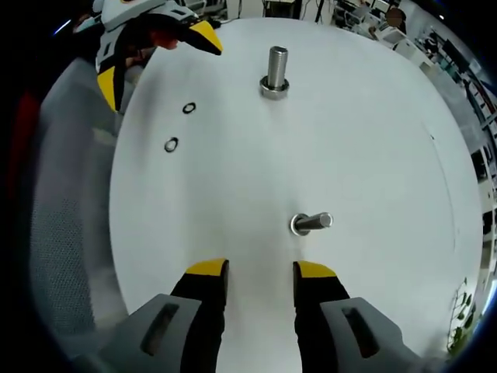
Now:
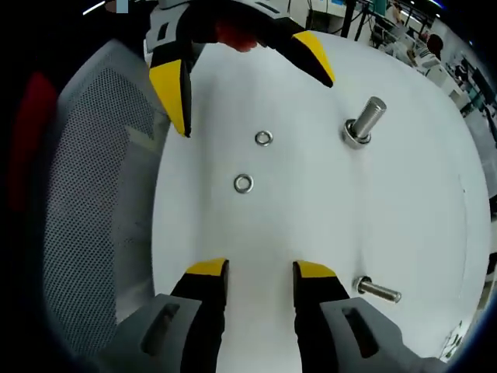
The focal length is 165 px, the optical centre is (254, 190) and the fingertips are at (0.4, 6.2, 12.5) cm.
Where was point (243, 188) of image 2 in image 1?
[171, 148]
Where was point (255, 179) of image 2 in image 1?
[180, 140]
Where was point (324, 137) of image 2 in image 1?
[245, 96]
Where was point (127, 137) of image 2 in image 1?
[94, 136]
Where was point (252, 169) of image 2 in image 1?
[179, 133]
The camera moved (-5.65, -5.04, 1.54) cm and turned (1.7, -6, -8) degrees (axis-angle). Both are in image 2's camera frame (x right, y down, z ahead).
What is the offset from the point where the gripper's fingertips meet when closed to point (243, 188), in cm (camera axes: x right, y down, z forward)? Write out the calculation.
Same point in image 1: (171, 148)
Lens distortion: too large to triangulate
Depth ≈ 15.7 cm
Right of the camera = (x − centre x) × depth / focal length = (243 − 254) × 15.7 / 165 = -1.0 cm
Down from the camera = (y − centre y) × depth / focal length = (188 − 190) × 15.7 / 165 = -0.2 cm
Offset = (right, down, depth) − fingertips = (-1.0, -0.2, 15.7) − (0.4, 6.2, 12.5) = (-1.4, -6.4, 3.2) cm
Between the fingers? no
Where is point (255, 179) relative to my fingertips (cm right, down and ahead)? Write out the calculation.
Same point in image 1: (180, 140)
Lens distortion: too large to triangulate
Depth ≈ 15.9 cm
Right of the camera = (x − centre x) × depth / focal length = (255 − 254) × 15.9 / 165 = 0.1 cm
Down from the camera = (y − centre y) × depth / focal length = (179 − 190) × 15.9 / 165 = -1.1 cm
Offset = (right, down, depth) − fingertips = (0.1, -1.1, 15.9) − (0.4, 6.2, 12.5) = (-0.3, -7.3, 3.4) cm
Between the fingers? no
